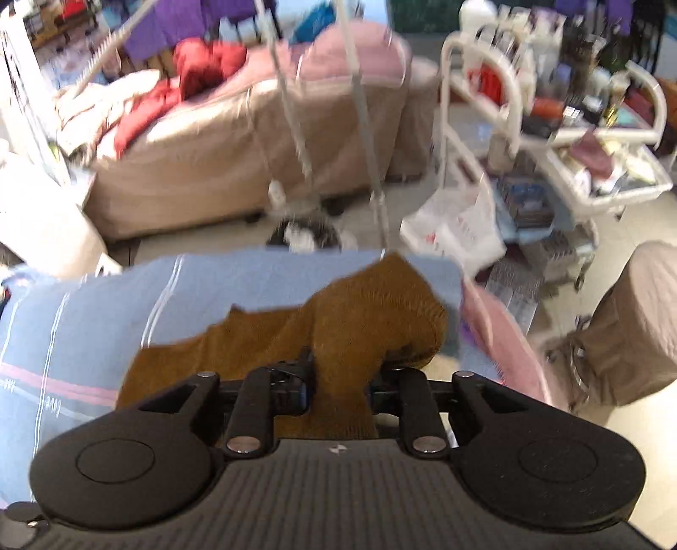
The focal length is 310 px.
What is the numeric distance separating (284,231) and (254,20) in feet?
4.631

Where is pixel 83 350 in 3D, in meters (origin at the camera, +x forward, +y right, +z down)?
(0.378, -0.431, 0.122)

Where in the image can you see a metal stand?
(363,127)

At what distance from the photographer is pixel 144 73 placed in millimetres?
1140

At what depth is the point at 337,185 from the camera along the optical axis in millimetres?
1109

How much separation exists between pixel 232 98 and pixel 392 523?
1040 millimetres

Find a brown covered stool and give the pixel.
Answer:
[634,321]

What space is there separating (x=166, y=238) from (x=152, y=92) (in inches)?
29.48

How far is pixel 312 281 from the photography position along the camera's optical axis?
343 millimetres

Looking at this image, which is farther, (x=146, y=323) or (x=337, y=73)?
(x=337, y=73)

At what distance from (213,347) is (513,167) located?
0.809 metres

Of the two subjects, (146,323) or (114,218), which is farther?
(114,218)

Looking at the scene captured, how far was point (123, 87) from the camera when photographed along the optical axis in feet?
3.318

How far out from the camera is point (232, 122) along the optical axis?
85.5cm

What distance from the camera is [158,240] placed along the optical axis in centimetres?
143.8

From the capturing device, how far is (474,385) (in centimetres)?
7.8

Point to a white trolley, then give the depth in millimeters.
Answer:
[550, 139], 446 millimeters

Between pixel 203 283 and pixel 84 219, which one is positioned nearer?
pixel 203 283

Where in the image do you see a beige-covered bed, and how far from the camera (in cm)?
(237, 144), 92.6 cm

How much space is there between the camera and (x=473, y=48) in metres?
0.443

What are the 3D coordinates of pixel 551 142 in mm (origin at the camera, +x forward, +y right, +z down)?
(449, 389, -248)
